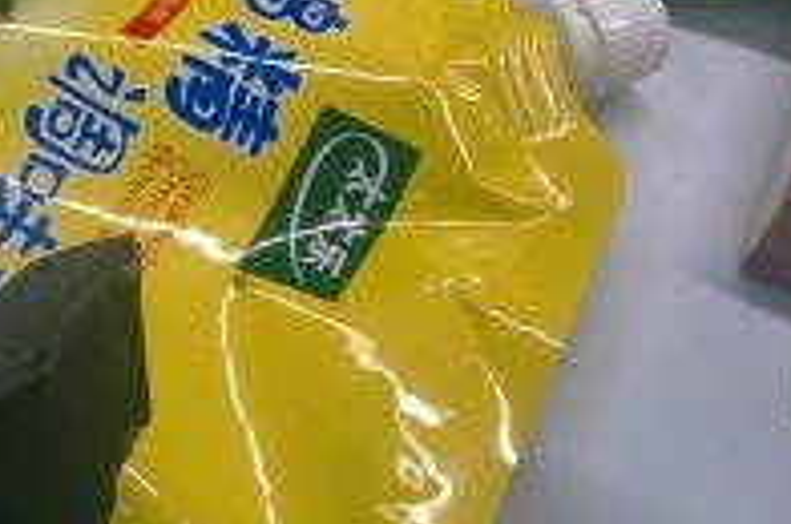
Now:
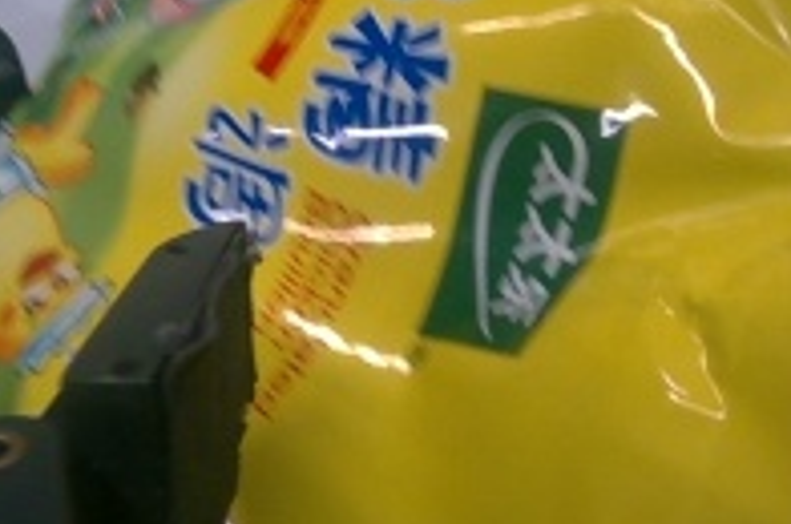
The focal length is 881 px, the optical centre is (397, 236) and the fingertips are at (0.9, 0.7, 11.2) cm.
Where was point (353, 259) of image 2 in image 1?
[185, 202]
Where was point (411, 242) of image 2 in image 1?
[240, 200]
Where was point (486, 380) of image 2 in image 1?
[296, 310]
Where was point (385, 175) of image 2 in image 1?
[229, 145]
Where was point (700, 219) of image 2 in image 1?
[453, 227]
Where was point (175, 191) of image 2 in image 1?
[17, 112]
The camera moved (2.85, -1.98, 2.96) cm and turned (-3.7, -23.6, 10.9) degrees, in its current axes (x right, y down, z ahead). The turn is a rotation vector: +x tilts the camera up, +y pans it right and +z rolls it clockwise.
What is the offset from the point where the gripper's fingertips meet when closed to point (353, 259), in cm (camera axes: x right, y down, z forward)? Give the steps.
Match in image 1: (185, 202)
Lens distortion: small
Corrected for the turn = (185, 202) rotated by (3.7, 23.6, -10.9) degrees = (543, 151)
Disparity in x = 543 - 353 = 190 px
Pixels from centre = 543 - 397 = 146 px
Depth = (focal length × move right - pixels from centre × move ahead) / disparity = (881 × 2.85 - 146 × 2.96) / 190 = (2510.85 - 432.16) / 190 = 2078.69 / 190 = 10.9 cm
Right of the camera = (x - centre x) × depth / focal length = (353 - 397) × 10.9 / 881 = -0.5 cm
Down from the camera = (y - centre y) × depth / focal length = (259 - 236) × 10.9 / 881 = 0.3 cm
From the fingertips = (right, down, depth) - fingertips = (-0.5, 0.3, 10.9) - (0.9, 0.7, 11.2) = (-1.4, -0.4, -0.3) cm
Between the fingers? yes
